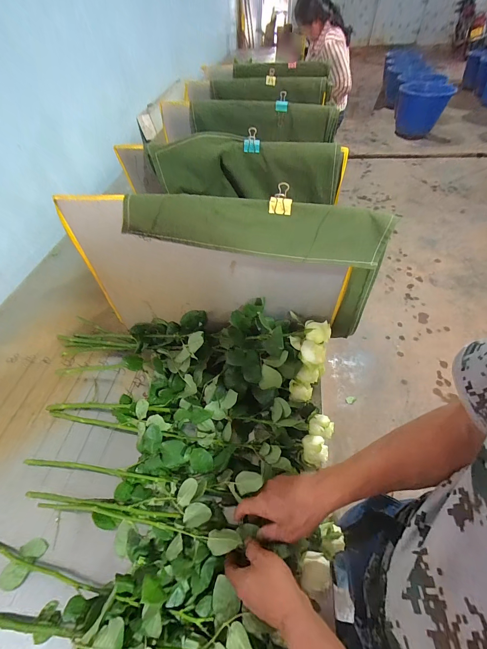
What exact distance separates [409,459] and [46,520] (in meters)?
0.611

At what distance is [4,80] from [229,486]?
190.5cm

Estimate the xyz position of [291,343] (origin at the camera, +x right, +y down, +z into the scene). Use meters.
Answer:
(0.100, 0.040, 0.590)

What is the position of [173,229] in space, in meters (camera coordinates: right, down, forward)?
(-0.112, -0.152, 0.453)

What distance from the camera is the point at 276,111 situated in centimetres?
76.1

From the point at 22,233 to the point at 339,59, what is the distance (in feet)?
5.540

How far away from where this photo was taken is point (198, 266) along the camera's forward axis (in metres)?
0.551

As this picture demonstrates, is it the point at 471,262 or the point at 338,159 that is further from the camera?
the point at 471,262

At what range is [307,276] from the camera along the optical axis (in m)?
0.527

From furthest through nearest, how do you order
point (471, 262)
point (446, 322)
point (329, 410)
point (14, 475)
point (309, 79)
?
1. point (471, 262)
2. point (446, 322)
3. point (329, 410)
4. point (309, 79)
5. point (14, 475)

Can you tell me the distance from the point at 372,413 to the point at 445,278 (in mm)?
1141

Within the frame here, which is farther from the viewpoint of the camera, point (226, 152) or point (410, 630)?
point (226, 152)

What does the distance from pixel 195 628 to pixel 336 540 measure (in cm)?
24.3

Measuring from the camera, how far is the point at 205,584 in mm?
436

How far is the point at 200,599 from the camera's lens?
42.7cm

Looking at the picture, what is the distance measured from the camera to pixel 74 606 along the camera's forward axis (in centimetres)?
40.2

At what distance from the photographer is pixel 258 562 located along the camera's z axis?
0.376 metres

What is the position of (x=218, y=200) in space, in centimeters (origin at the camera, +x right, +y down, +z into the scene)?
(-3.9, -18.8, 43.0)

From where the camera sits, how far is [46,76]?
1.313m

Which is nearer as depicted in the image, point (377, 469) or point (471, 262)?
point (377, 469)

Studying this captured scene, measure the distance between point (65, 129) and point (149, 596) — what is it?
182.4 cm

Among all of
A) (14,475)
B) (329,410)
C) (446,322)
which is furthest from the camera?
(446,322)

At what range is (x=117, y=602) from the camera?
0.417 metres
